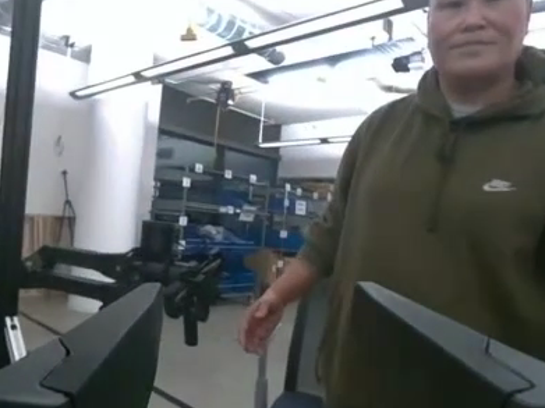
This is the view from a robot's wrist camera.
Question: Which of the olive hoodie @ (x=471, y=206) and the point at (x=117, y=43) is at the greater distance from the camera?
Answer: the point at (x=117, y=43)

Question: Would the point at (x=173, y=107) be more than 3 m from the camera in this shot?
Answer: yes

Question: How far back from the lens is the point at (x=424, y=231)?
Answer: 0.693 m

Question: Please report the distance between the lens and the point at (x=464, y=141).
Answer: 0.697 m

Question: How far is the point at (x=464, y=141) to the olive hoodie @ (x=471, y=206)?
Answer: 0.103 m

